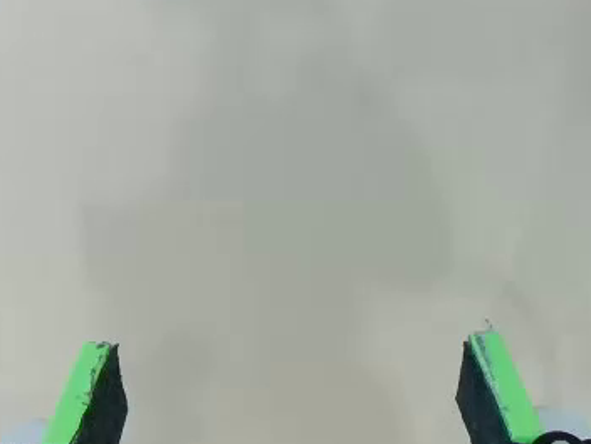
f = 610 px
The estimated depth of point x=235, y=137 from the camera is 26.1 centimeters.
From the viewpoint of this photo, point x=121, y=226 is 26.4 centimeters away.
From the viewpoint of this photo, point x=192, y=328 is 25.8 centimeters away.
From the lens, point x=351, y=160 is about 25.5 centimeters away.
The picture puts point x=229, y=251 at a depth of 25.9 centimeters.
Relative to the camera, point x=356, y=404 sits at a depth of 25.0 centimeters.
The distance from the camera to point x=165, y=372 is 25.9 centimeters.
